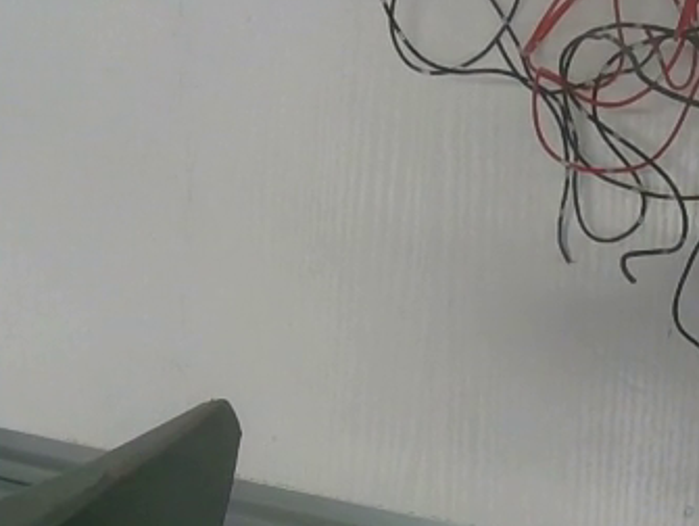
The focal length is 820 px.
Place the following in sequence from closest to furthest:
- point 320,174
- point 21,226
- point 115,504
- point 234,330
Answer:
1. point 115,504
2. point 320,174
3. point 234,330
4. point 21,226

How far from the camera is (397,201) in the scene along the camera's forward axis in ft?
1.033

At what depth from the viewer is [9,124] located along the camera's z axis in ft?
1.334

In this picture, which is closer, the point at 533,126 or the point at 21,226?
the point at 533,126

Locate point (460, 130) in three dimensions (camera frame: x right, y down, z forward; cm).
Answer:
(4.1, -4.8, 30.0)

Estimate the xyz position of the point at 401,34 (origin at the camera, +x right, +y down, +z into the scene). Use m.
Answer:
(0.020, -0.084, 0.309)

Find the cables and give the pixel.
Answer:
[679, 26]

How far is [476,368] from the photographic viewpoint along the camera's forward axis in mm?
304

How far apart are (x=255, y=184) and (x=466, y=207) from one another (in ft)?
0.302

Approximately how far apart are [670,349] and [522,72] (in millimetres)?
111

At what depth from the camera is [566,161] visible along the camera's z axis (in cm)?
28.2

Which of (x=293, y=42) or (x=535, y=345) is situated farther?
(x=293, y=42)

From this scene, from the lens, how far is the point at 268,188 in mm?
342

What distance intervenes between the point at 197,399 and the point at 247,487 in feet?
0.146

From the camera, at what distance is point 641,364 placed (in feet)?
0.899

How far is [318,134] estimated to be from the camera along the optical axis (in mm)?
329

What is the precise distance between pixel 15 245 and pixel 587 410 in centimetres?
28.0

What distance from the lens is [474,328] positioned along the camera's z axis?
0.995 feet

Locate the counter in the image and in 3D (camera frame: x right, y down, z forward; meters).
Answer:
(115, 130), at (-0.100, -0.057, 0.377)
